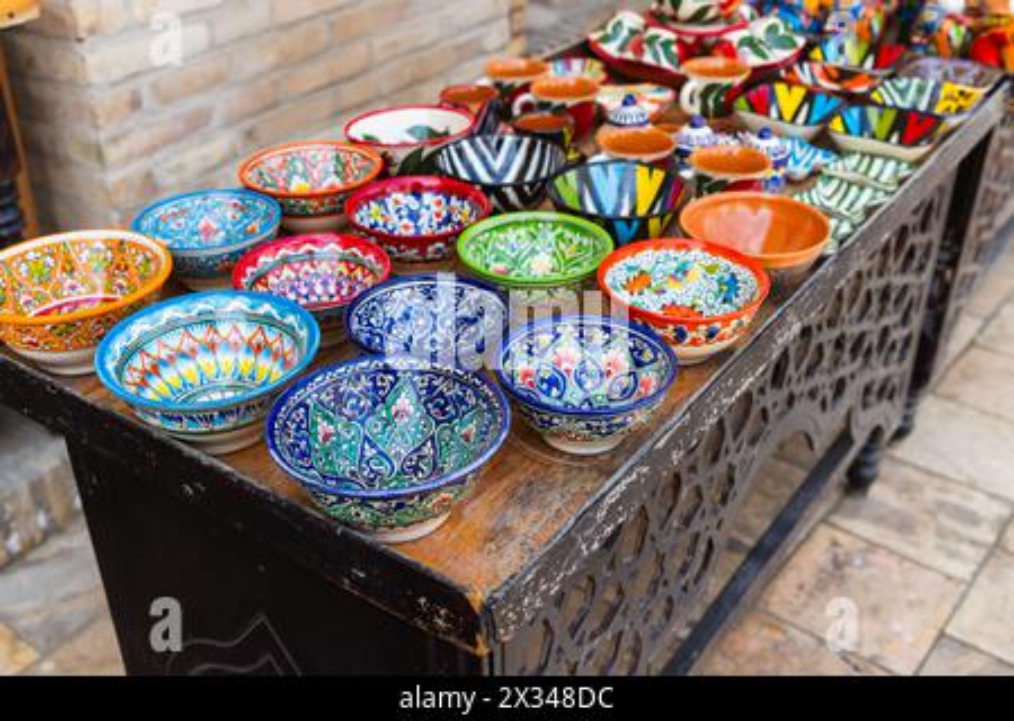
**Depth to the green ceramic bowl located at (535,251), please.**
1.33 m

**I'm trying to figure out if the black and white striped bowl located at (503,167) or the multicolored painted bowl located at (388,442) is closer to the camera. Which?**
the multicolored painted bowl

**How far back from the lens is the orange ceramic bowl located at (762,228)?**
1.38 m

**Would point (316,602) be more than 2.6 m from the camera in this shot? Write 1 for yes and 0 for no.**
0

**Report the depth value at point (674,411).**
1.18 m

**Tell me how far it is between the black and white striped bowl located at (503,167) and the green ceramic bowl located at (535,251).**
0.14 m

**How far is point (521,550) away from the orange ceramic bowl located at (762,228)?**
0.45 m

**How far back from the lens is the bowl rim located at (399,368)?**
1.16 m

